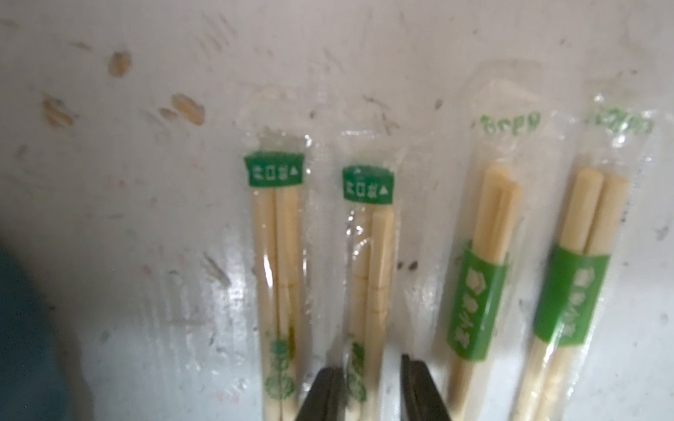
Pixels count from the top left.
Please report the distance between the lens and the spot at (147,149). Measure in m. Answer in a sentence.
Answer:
The z-distance from the camera to the spot at (147,149) is 0.076 m.
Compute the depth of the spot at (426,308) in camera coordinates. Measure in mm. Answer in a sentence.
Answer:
The spot at (426,308) has a depth from the camera of 93 mm.
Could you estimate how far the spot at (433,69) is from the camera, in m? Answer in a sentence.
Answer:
In this image, the depth of the spot at (433,69) is roughly 0.073 m.
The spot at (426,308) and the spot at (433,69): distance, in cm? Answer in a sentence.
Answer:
The vector from the spot at (426,308) to the spot at (433,69) has a length of 5.8 cm.
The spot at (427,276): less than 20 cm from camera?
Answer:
Yes.
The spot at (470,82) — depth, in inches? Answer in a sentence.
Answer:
The range from the camera to the spot at (470,82) is 2.9 in.
